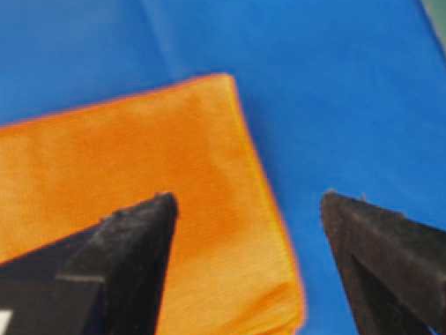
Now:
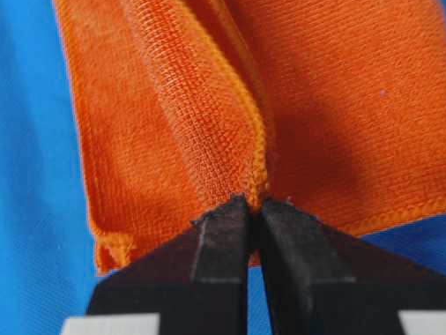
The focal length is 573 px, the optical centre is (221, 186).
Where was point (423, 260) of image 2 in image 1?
out of view
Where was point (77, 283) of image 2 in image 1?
out of view
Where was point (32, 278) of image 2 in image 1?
out of view
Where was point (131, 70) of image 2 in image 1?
out of view
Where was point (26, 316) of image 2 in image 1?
out of view
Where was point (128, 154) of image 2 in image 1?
out of view
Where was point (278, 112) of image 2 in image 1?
out of view
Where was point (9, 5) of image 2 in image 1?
out of view
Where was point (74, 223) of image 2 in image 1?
out of view
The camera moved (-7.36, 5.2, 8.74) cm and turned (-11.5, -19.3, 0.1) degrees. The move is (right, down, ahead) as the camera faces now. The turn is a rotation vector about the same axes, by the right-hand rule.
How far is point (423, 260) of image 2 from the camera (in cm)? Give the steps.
Match in image 1: out of view, so can't triangulate
Estimated depth: about 20.0 cm
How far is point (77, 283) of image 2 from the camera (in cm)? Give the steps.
Match in image 1: out of view, so can't triangulate
Estimated depth: about 22.1 cm
